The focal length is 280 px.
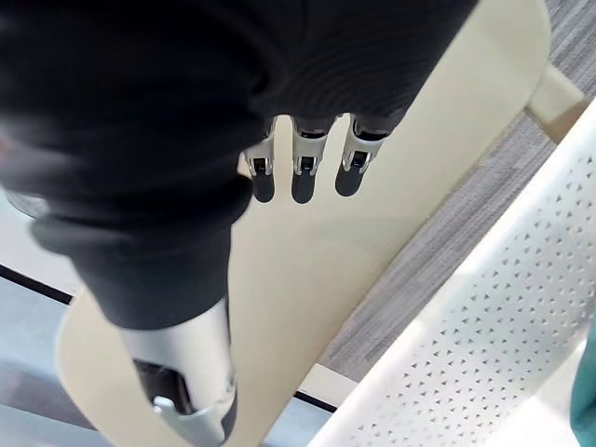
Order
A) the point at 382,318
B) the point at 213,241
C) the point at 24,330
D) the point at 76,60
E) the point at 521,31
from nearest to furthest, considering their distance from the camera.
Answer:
1. the point at 76,60
2. the point at 213,241
3. the point at 521,31
4. the point at 24,330
5. the point at 382,318

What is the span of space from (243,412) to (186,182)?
24.9 centimetres

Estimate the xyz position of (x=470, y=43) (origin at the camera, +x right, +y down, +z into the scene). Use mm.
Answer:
(122, -130, 189)

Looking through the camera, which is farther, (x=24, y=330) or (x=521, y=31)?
(x=24, y=330)

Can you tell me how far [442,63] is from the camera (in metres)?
0.192

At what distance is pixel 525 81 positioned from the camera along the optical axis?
189mm

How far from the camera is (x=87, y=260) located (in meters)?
0.056

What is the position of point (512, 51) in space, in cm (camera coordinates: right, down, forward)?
(15.1, -12.5, 18.8)

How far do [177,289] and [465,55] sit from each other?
23.6 cm

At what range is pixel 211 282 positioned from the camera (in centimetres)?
6.7

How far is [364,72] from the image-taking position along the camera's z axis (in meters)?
0.065

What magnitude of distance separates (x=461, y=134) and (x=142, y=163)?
0.721 ft

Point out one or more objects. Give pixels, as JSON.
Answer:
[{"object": "perforated basket wall", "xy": [484, 326]}]

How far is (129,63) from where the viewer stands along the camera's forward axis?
40 mm

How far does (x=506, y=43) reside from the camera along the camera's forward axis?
0.618 feet

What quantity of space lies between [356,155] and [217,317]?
0.343ft

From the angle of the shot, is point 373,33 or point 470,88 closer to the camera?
point 373,33

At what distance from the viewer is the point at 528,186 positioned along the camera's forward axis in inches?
7.02
